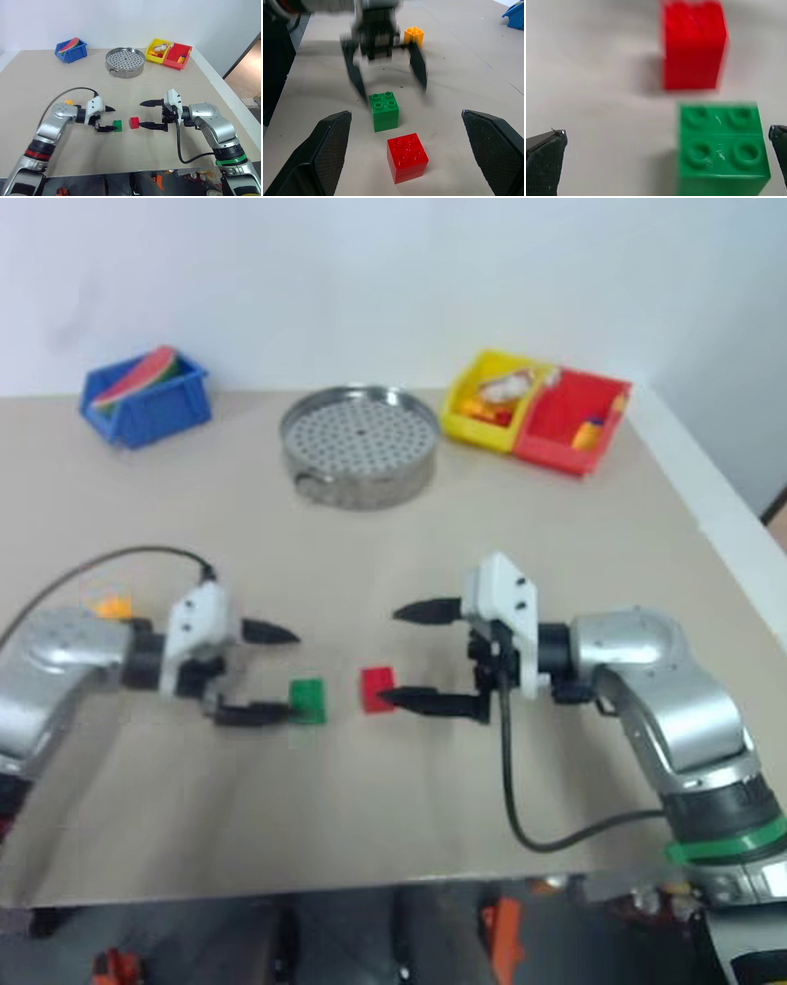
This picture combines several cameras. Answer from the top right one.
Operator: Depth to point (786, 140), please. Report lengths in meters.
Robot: Roughly 0.097 meters.
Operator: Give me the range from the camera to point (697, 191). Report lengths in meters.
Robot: Roughly 0.107 meters.
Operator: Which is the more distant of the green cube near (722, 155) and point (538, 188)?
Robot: The green cube near (722, 155).
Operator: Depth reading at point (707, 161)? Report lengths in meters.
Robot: Roughly 0.099 meters.
